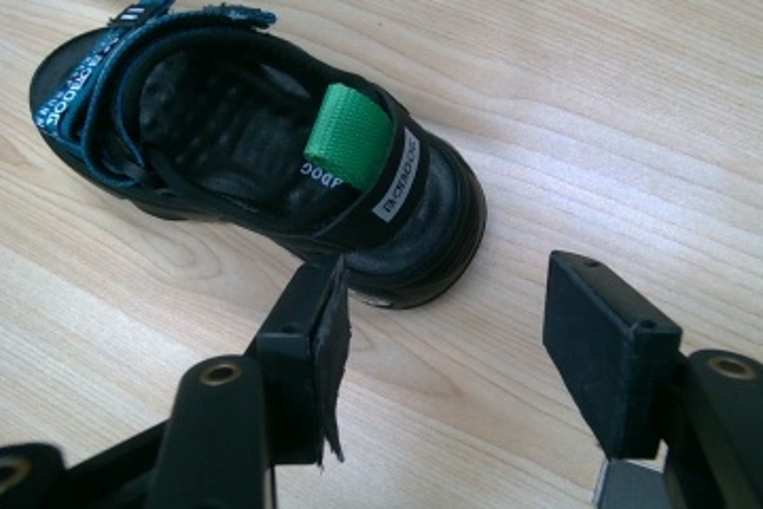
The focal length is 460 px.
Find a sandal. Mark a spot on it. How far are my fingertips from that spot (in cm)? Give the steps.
Where the fingertips would meet: pixel (446, 289), depth ≈ 11.2 cm
Sandal: pixel (193, 113), depth ≈ 19.2 cm
Forward = object depth - fingertip depth = 19.2 - 11.2 = 8.0 cm
Right of the fingertips ≈ -9.9 cm
Down from the fingertips ≈ -6.8 cm
Straight-line distance = √(forward² + right² + down²) = √(8.0² + (-9.9)² + (-6.8)²) = 14.4 cm
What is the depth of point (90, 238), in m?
0.211
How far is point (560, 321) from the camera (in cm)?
9.4
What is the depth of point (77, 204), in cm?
21.5
